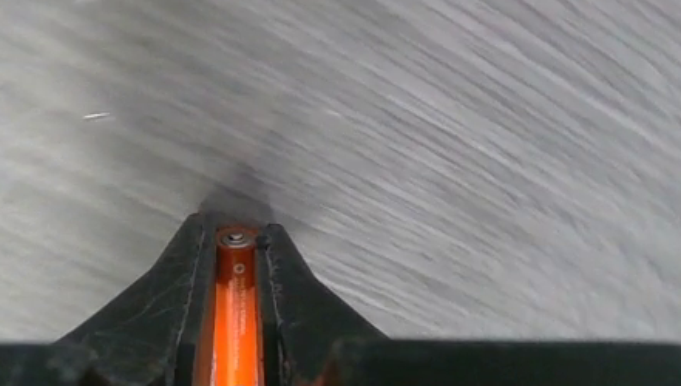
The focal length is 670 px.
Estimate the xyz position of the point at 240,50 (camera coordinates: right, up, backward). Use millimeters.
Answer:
(-21, 29, -134)

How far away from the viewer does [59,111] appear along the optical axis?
0.130 meters

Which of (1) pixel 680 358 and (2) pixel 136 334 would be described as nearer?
(1) pixel 680 358

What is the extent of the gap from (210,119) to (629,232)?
0.350 ft

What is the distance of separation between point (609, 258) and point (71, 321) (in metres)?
0.132

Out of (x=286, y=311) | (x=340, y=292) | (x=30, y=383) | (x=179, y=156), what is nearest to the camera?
(x=30, y=383)

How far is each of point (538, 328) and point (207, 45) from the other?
11.2 cm

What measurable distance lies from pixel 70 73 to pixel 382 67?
0.211 feet

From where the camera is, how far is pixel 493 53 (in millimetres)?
146

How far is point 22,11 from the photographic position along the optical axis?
12.1 cm

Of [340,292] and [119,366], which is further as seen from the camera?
[340,292]

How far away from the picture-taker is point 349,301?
0.166 metres

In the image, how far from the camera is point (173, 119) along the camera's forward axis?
0.137 m

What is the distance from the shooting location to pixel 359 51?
0.457 ft

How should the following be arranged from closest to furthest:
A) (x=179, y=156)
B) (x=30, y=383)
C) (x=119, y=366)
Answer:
(x=30, y=383), (x=119, y=366), (x=179, y=156)

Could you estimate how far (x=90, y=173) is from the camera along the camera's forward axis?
13.8cm

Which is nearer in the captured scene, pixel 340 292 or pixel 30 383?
pixel 30 383

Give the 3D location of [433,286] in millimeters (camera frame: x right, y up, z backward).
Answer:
(22, -23, -169)

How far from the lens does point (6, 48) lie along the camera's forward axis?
0.403 feet

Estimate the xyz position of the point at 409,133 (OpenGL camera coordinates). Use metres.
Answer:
(0.015, 0.013, -0.150)

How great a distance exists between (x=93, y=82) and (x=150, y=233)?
37 mm

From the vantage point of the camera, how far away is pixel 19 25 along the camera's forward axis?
4.79 inches

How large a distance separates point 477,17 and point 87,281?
0.340ft
